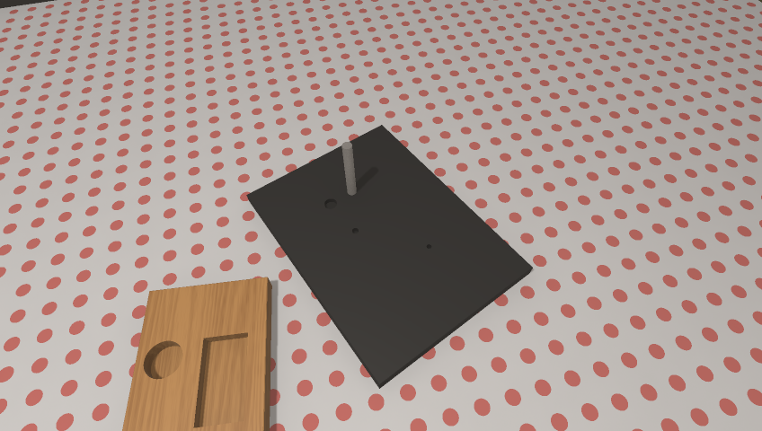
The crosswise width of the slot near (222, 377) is 3.1 cm.
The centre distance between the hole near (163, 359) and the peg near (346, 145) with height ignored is 19.5 cm.
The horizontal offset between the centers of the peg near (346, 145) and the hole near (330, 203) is 2.3 cm.
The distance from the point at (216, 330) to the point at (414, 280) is 15.0 cm.
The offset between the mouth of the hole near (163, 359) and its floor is 1.1 cm.
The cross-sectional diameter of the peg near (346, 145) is 0.8 cm.
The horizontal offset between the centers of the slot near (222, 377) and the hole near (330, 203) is 16.2 cm.
